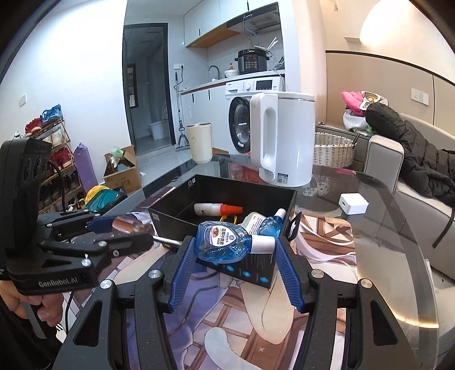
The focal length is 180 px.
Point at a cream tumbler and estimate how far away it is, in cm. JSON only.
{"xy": [198, 134], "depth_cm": 50.8}
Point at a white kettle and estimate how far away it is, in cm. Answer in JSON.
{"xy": [281, 118], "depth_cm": 33.6}
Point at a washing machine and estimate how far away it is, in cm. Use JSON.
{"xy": [239, 91], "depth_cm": 126.6}
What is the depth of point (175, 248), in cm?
23.5
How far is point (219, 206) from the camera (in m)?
0.291
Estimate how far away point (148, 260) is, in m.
0.226
